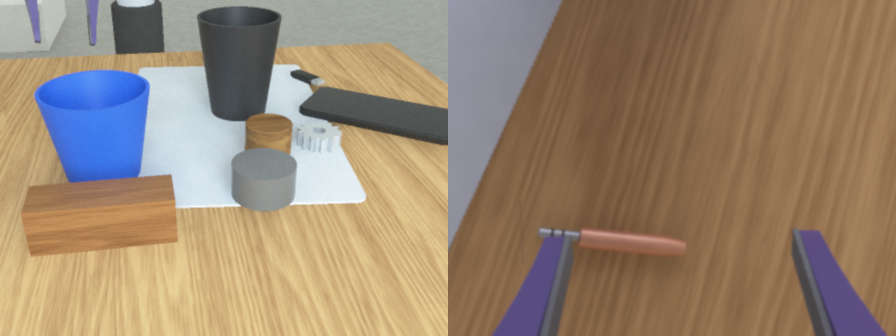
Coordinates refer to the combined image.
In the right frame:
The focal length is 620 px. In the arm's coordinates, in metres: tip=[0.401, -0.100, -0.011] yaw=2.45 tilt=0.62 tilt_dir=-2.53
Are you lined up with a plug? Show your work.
Plug: pixel (621, 241)
Going straight down, the gripper lands at: (643, 235)
Error right in the image ≈ -0.008 m
Error up in the image ≈ -0.001 m
Image right, in the arm's axes = (cos(yaw), sin(yaw)) = (cos(2.45), sin(2.45)) = (-0.770, 0.638)
Image up, in the arm's axes = (-sin(yaw), cos(yaw)) = (-0.638, -0.770)
Move = error right × image right + error up × image up = -0.008 × (-0.770, 0.638) + (-0.001) × (-0.638, -0.770) = (0.007, -0.004) m
Goal = tip + move = (0.401, -0.100) + (0.007, -0.004) = (0.408, -0.104) m
Distance to move = √(0.007² + (-0.004)²) = 0.008 m
Lined up (within 0.02 m)? 0.008 < 0.02, so yes
